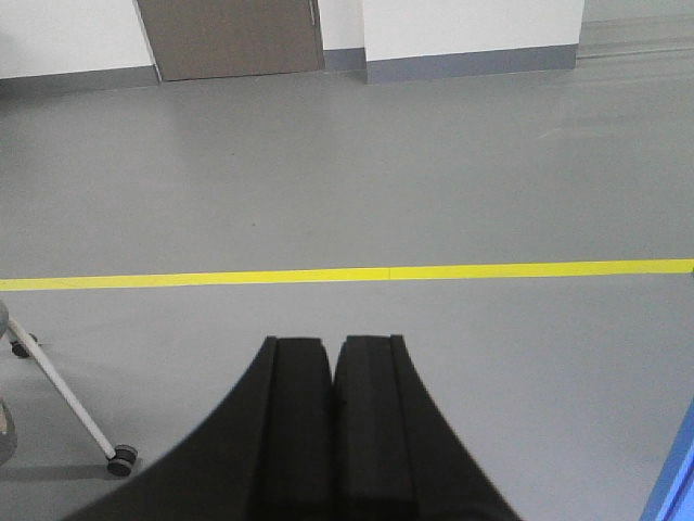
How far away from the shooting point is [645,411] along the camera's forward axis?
42.30 inches

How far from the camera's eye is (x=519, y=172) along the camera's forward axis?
1853mm

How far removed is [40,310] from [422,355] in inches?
43.38

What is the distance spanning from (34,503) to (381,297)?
2.917ft

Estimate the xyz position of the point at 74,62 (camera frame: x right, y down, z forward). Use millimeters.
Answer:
(-1457, -980, 3041)

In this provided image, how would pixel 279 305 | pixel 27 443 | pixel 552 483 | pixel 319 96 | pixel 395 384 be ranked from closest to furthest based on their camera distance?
pixel 395 384
pixel 552 483
pixel 27 443
pixel 279 305
pixel 319 96

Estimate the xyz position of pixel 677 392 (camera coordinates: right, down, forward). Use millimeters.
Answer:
(700, 317, 1102)

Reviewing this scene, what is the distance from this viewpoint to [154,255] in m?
1.726

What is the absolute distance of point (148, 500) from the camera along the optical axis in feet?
0.249

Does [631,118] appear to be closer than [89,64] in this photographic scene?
Yes

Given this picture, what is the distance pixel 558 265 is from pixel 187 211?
4.056ft

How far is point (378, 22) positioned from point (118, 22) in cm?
141.0

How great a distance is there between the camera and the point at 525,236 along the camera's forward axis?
5.153ft

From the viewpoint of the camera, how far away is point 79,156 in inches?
94.68

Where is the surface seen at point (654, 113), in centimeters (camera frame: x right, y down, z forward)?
(122.8, -47.4, 207.5)

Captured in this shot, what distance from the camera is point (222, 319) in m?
1.444

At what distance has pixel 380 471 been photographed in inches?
3.46

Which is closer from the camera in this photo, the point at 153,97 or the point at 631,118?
the point at 631,118

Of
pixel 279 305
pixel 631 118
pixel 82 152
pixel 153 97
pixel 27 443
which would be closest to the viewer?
pixel 27 443

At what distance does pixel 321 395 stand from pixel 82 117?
3034mm

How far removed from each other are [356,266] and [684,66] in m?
1.880

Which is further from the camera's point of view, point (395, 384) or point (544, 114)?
point (544, 114)

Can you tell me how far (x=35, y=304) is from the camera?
5.235ft
